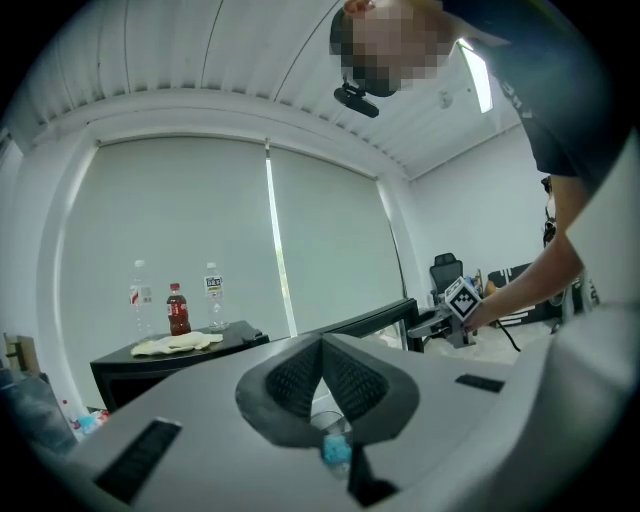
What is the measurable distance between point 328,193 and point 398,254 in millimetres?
1350

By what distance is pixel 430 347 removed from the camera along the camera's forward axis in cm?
151.0

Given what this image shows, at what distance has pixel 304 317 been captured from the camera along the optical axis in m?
1.097

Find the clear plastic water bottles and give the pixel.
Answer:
(212,296)

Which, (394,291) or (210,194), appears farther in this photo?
(394,291)

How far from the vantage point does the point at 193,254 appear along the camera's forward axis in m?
0.801

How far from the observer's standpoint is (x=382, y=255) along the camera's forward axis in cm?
181.4

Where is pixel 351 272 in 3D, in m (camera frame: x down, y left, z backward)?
(0.128, -0.344, -1.458)

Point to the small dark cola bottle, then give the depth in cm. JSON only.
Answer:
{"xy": [179, 310], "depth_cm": 33.9}

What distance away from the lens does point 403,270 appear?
201.6 cm

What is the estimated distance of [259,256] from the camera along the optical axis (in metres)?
1.030

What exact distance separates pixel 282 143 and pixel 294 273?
4.467 feet

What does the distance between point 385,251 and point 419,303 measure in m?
0.908

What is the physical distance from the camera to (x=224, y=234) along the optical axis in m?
0.931

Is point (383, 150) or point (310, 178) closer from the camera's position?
point (310, 178)

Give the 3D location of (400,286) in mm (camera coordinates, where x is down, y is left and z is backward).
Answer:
(371, -1154, -1906)

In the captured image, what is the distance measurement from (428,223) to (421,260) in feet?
3.263

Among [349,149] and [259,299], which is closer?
[259,299]

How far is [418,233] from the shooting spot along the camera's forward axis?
216.5 centimetres
